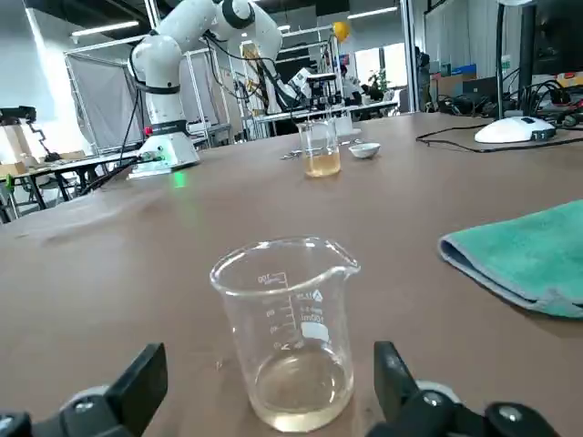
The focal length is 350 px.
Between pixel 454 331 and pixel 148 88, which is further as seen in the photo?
pixel 148 88

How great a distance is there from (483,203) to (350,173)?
0.29m

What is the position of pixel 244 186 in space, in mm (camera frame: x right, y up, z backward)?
(-96, 68, -709)

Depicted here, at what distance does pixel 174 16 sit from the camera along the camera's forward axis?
1.03 meters

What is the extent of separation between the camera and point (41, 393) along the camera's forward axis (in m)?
0.21

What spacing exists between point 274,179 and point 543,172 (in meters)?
0.45

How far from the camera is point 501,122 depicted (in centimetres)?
71.6

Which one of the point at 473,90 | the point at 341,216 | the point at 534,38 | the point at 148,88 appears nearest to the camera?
the point at 341,216

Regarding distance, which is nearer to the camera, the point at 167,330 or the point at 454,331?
the point at 454,331

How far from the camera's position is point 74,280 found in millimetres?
369

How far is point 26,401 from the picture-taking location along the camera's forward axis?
0.669 ft

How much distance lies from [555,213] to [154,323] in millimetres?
329

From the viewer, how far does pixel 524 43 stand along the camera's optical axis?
4.082 feet

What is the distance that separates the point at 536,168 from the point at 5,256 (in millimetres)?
759

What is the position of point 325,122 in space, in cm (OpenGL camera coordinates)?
(6.1, 18.1, -65.4)

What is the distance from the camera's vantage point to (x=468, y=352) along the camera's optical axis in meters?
0.18

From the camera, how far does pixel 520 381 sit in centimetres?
16.0

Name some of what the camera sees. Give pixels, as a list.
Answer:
- small glass beaker (288, 332)
